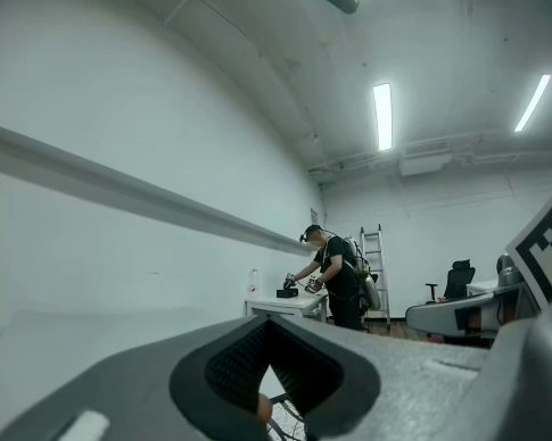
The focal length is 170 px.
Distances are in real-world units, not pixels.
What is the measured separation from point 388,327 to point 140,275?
326.0 cm

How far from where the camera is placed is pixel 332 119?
241.7 cm

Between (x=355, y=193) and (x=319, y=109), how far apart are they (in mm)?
1970

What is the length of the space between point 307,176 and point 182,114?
254.6cm

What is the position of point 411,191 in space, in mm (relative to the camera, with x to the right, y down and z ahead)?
(2712, -608, 2965)

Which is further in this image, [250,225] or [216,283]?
[250,225]

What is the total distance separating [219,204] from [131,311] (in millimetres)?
909

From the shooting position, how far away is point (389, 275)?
9.092ft

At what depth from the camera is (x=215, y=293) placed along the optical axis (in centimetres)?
119.6

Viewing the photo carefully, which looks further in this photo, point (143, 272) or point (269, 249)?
point (269, 249)

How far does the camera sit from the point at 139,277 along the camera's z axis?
767 millimetres

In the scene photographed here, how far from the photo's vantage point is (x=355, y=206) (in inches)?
136.91

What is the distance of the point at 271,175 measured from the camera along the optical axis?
2.033 m

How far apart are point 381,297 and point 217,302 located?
288.7 centimetres

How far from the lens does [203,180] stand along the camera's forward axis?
3.772 ft

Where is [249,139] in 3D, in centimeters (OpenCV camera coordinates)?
(-27.5, -88.5, 175.8)

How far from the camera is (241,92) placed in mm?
1775

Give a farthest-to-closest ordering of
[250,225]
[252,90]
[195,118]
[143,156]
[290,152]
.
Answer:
[290,152] → [252,90] → [250,225] → [195,118] → [143,156]

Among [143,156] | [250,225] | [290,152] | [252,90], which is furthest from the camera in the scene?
[290,152]

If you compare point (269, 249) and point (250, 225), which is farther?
point (269, 249)

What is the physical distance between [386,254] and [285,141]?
2.710m

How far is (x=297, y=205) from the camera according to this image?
2571mm

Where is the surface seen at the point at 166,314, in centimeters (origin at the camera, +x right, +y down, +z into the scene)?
(-60.3, 51.8, 76.8)
